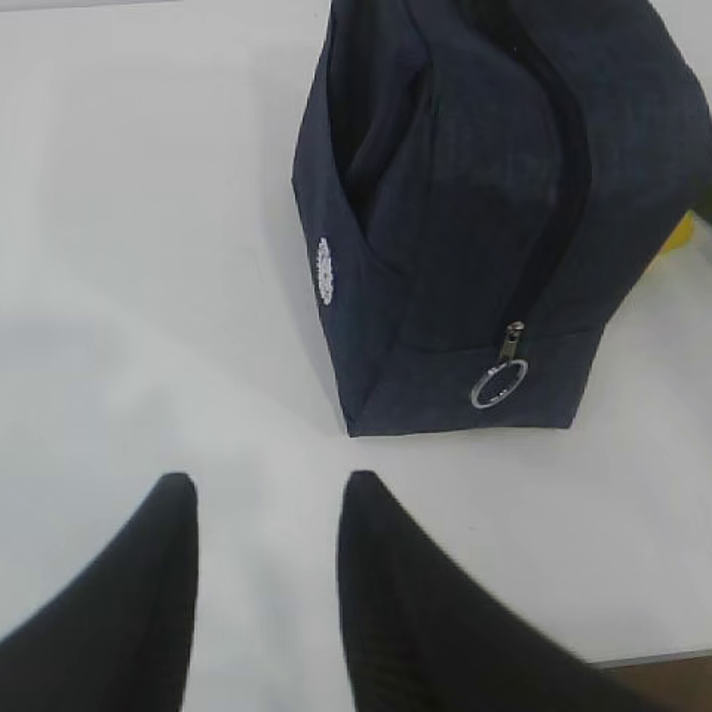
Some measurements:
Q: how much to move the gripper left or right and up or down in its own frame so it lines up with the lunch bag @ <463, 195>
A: Right 0.073 meters, then up 0.024 meters.
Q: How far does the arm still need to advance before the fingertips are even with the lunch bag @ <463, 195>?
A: 0.167 meters.
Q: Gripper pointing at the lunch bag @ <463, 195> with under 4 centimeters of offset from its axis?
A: No.
